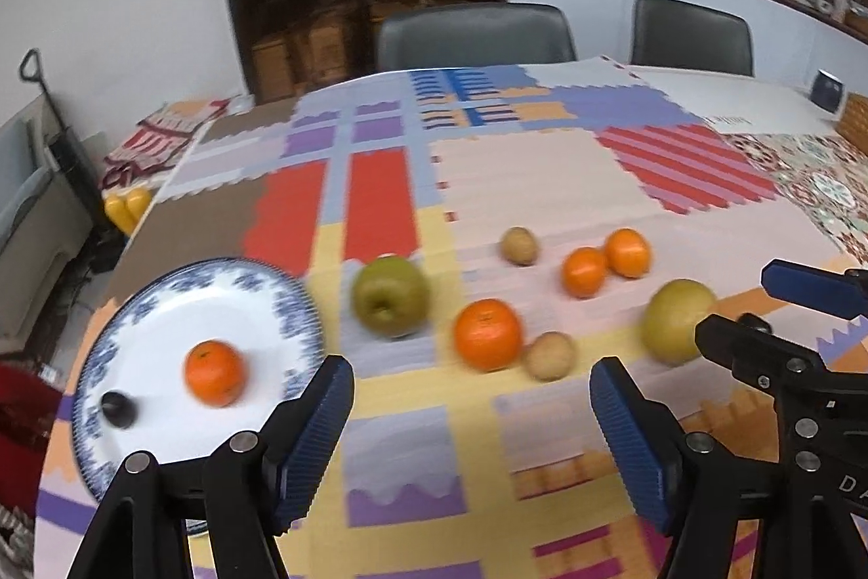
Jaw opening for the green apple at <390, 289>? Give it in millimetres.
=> approximately 47 millimetres
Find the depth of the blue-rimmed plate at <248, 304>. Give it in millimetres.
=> approximately 256 millimetres
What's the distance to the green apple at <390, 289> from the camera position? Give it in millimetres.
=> approximately 220 millimetres
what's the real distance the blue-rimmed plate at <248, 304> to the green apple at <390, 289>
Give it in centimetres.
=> approximately 12 centimetres
